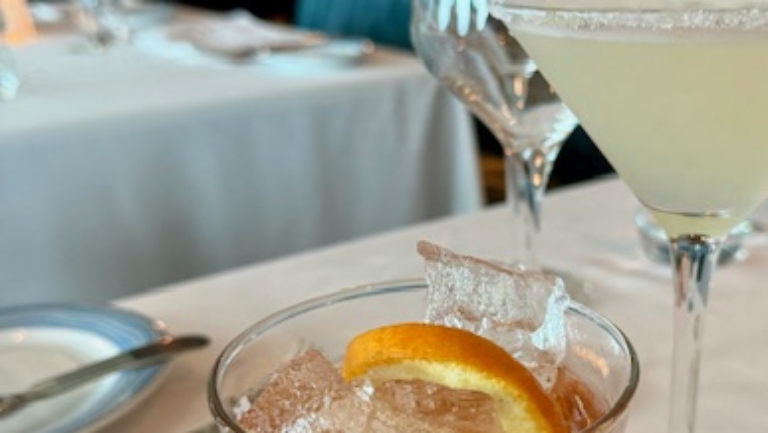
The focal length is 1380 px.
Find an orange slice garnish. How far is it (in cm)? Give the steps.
Pixel: (461, 374)
Opposite edges: (358, 334), (568, 428)
Span in pixels = sqrt((568 - 358)**2 + (428 - 334)**2) = 230 px
Physical span ~ 4.9 cm
Depth = focal length * physical span / span in pixels = 1380 * 4.9 / 230 = 29.4 cm
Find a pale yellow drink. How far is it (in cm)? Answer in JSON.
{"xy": [711, 76], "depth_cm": 31.7}
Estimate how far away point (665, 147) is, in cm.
33.9
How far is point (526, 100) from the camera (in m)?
0.503
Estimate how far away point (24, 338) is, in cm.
47.8
